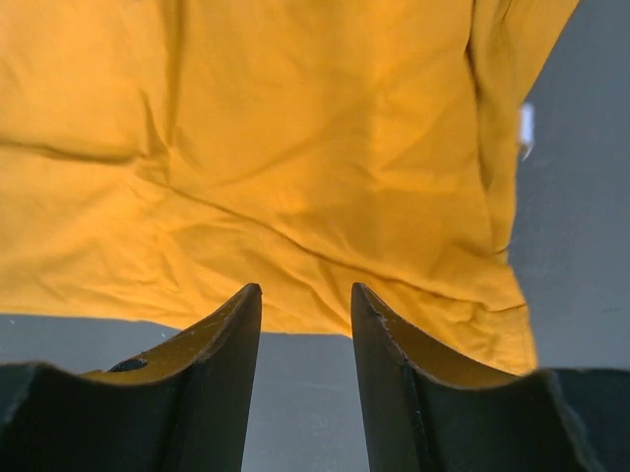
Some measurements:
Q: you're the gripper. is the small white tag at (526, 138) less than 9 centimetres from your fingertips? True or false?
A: False.
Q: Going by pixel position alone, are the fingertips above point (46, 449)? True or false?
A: True.
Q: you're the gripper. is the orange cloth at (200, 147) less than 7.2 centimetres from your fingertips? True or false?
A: False.
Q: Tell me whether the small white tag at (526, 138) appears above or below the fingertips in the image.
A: Above.
